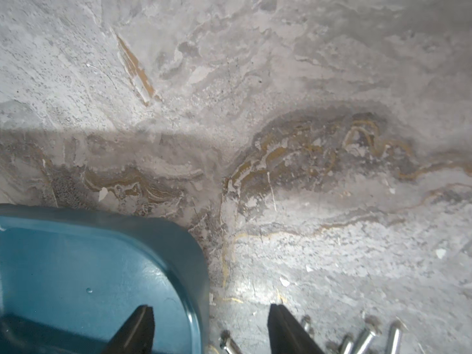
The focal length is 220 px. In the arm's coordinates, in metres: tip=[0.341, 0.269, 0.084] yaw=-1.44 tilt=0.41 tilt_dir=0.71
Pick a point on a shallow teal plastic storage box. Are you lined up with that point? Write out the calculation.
Shallow teal plastic storage box: at (31, 280)
Going straight down, the gripper lands at: (237, 250)
Error right in the image ≈ -0.202 m
Error up in the image ≈ -0.048 m
Image right, in the arm's axes = (cos(yaw), sin(yaw)) = (cos(-1.44), sin(-1.44)) = (0.130, -0.991)
Image up, in the arm's axes = (-sin(yaw), cos(yaw)) = (0.991, 0.130)
Move = error right × image right + error up × image up = -0.202 × (0.130, -0.991) + (-0.048) × (0.991, 0.130) = (-0.074, 0.194) m
Goal = tip + move = (0.341, 0.269) + (-0.074, 0.194) = (0.267, 0.463) m
Length of the move = √((-0.074)² + 0.194²) = 0.208 m
Lined up (within 0.02 m)? 0.208 ≥ 0.02, so no
